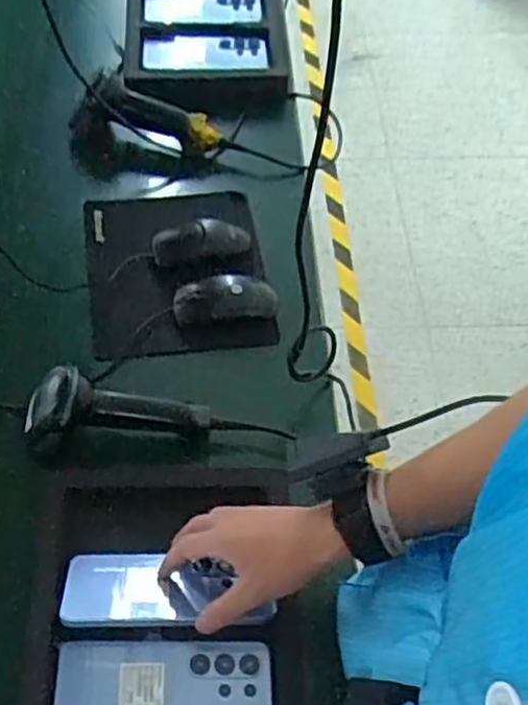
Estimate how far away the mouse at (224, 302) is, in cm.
80.2
